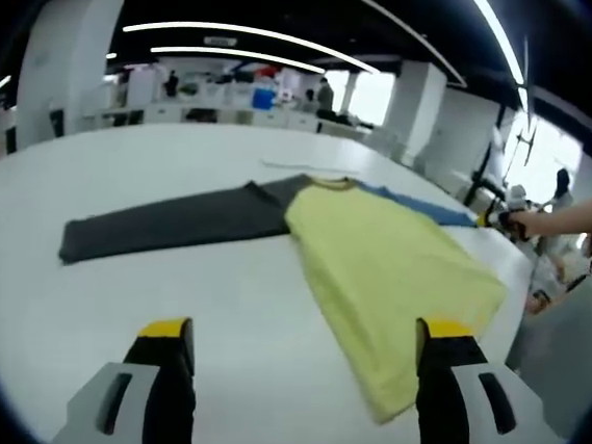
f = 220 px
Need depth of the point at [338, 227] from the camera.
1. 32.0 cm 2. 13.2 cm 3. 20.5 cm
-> 1
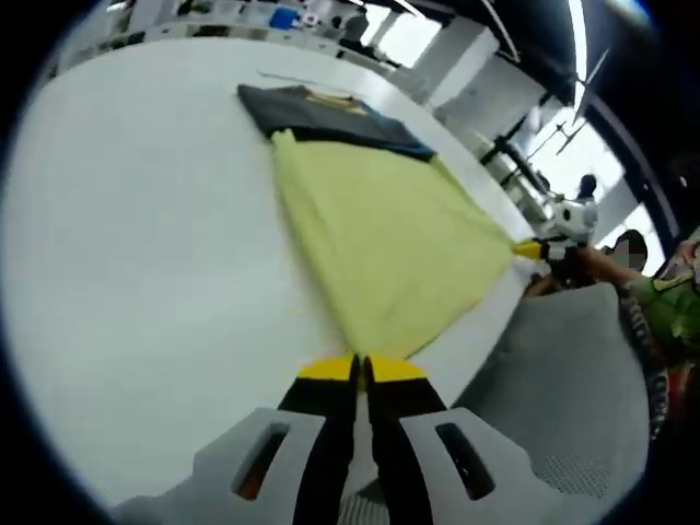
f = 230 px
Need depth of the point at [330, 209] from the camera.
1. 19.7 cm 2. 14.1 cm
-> 1
